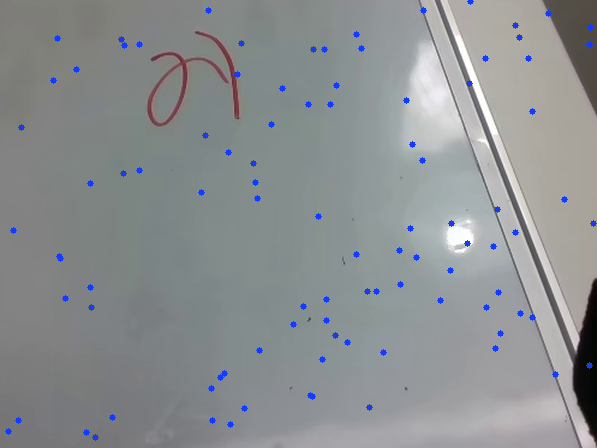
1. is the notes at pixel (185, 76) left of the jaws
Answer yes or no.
Yes.
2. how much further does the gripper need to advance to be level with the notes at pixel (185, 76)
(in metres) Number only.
0.352
